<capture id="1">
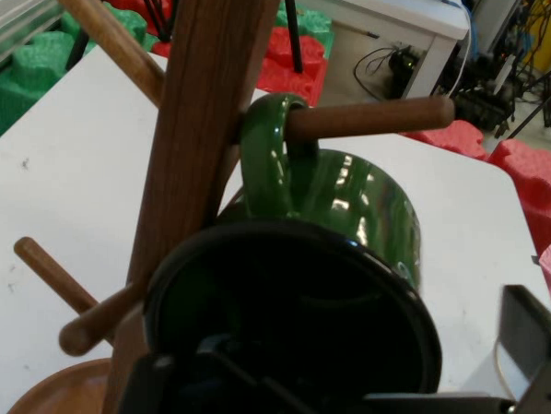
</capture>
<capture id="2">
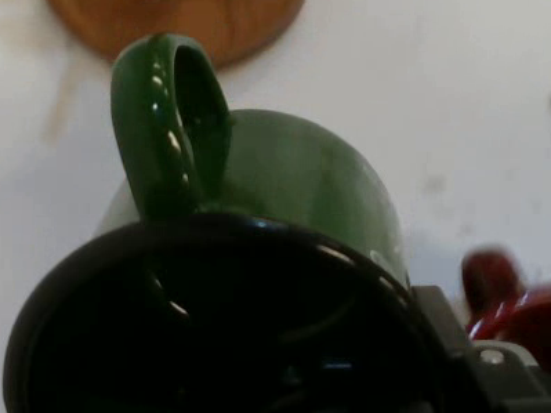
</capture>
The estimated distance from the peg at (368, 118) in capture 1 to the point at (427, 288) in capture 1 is 437 millimetres.
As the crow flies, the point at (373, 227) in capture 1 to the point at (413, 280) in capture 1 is 21 millimetres.
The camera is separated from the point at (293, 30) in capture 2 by 430 millimetres.
